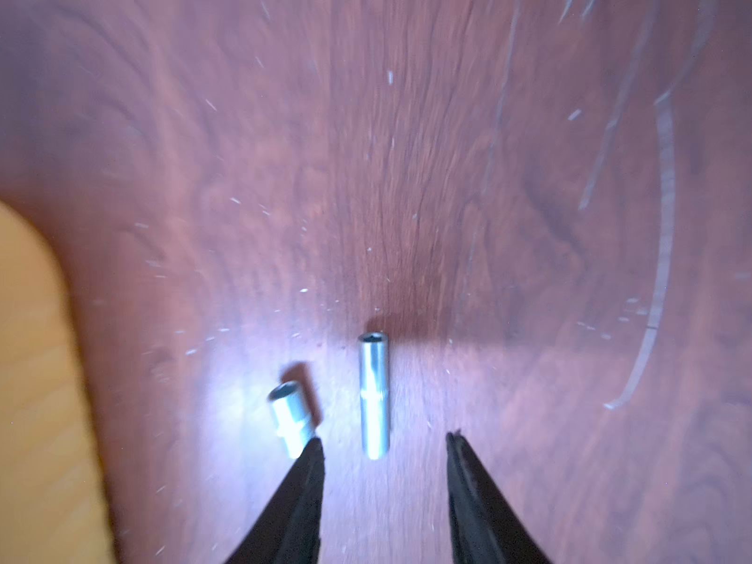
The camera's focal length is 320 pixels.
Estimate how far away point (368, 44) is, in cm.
11.0
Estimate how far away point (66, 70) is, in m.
0.113
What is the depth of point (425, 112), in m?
0.113
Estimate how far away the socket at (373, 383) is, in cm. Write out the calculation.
True size: about 5.2 cm
Edges: (373, 332), (375, 459)
Apparent size = sqrt((375 - 373)^2 + (459 - 332)^2) = 127 px
Depth = focal length * true size / apparent size = 320 * 5.2 / 127 = 13.1 cm
